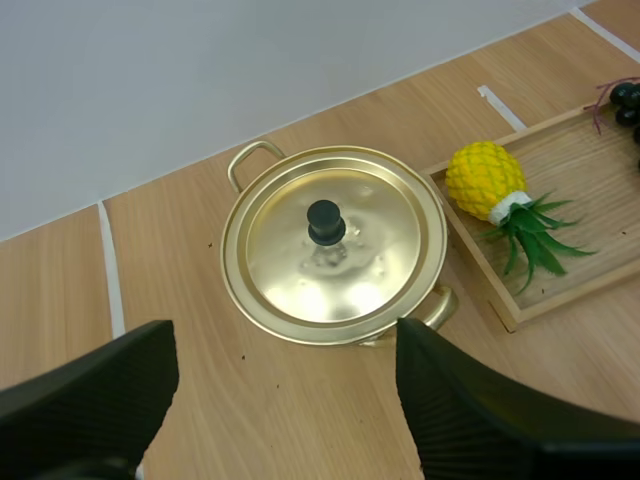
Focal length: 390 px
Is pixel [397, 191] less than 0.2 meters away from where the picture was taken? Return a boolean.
False

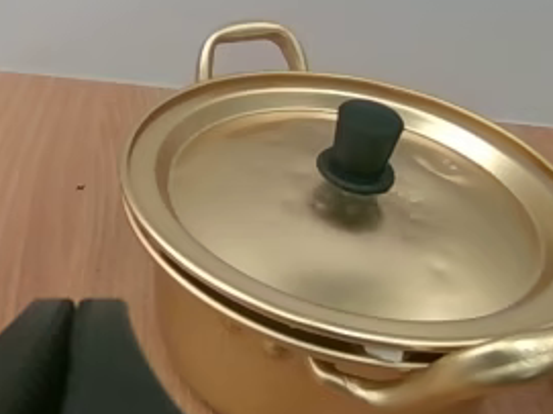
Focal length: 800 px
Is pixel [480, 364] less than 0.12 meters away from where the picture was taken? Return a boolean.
False

